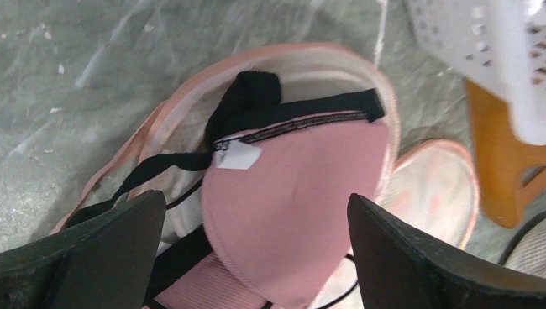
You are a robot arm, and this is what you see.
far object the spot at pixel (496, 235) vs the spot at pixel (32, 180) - the spot at pixel (496, 235)
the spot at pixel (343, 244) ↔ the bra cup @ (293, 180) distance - 2.8 inches
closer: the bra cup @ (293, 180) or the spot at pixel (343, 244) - the bra cup @ (293, 180)
